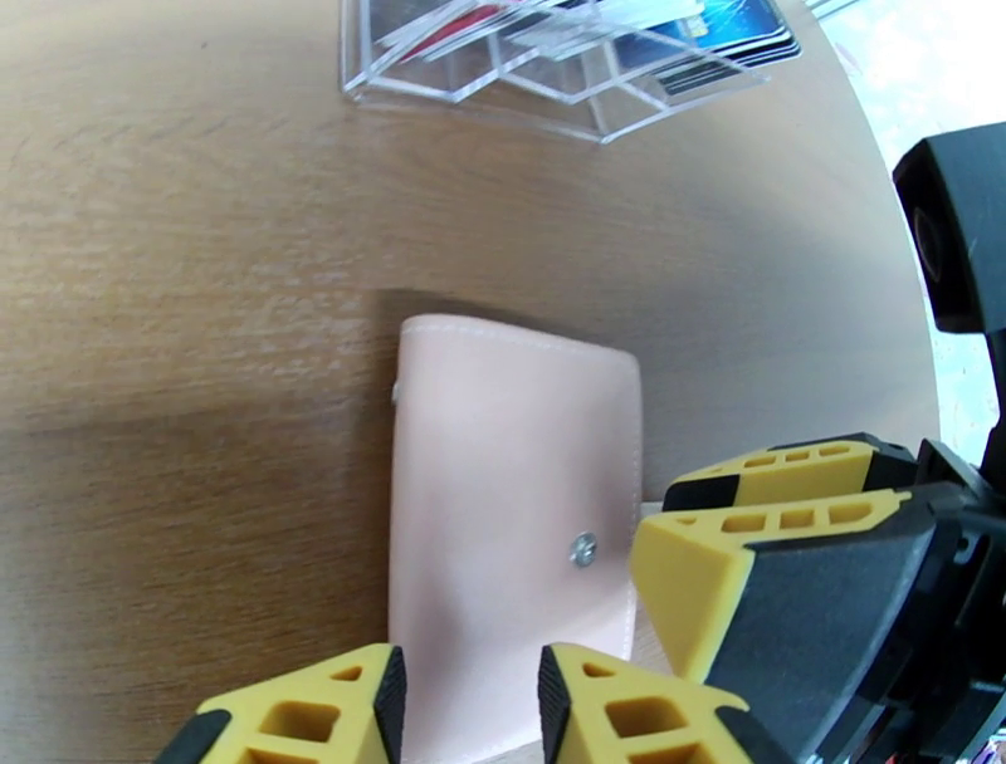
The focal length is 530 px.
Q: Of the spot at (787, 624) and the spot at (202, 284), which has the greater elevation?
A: spot at (787, 624)
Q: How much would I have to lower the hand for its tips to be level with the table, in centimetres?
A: 3.4
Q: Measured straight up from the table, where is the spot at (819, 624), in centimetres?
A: 7.9
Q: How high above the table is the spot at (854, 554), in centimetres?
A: 8.5
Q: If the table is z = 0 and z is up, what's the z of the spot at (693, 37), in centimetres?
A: 5.5
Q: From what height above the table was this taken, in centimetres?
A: 11.7
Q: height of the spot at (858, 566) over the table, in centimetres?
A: 8.6
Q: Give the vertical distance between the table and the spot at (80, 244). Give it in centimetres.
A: 0.0
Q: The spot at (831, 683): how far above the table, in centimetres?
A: 8.2
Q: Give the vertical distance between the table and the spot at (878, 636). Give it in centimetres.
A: 9.0
